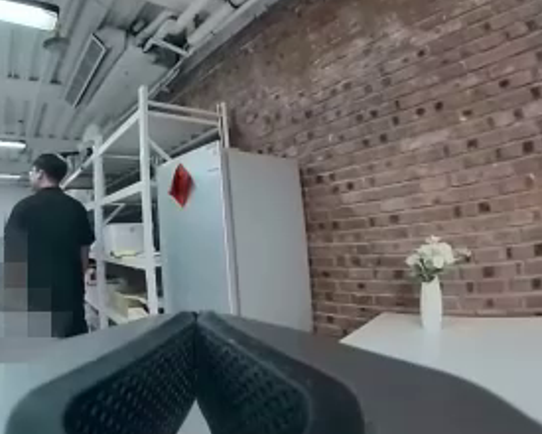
> the spot at <125, 176> further from lens than the spot at <164, 16>
Yes.
> How far is it from the spot at <454, 30> over to the spot at <125, 176>? Use m.
The distance of the spot at <454, 30> from the spot at <125, 176> is about 3.20 m.
> How far does the camera sit from the spot at <278, 259>? Use m.
From the lens, the spot at <278, 259> is about 1.38 m away.
> What's the range from the camera to the spot at <454, 30>? Use m.
The spot at <454, 30> appears at a camera distance of 1.06 m.
> Find the depth of the spot at <274, 12>. Use m.
The range from the camera to the spot at <274, 12> is 1.67 m.
> Tell me how far it is between the spot at <403, 20> and the spot at <436, 150>. Use m.
From the spot at <403, 20> to the spot at <436, 150> it is 0.61 m.
